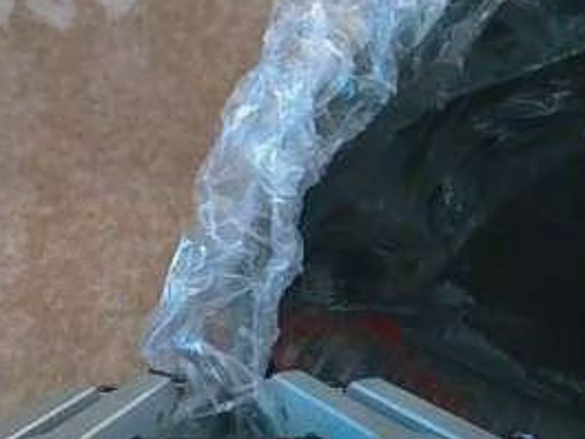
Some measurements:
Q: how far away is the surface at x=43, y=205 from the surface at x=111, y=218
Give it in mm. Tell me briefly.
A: 38 mm or so.
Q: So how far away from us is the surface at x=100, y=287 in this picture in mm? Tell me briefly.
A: Approximately 454 mm.
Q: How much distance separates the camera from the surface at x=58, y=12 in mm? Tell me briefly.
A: Around 510 mm.
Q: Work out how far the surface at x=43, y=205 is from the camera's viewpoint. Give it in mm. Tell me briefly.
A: Maybe 461 mm.
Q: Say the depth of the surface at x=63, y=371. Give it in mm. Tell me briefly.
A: Depth: 432 mm.
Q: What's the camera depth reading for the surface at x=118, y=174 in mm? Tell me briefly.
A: 481 mm, roughly.
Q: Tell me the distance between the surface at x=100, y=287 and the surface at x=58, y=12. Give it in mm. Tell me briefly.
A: I get 176 mm.
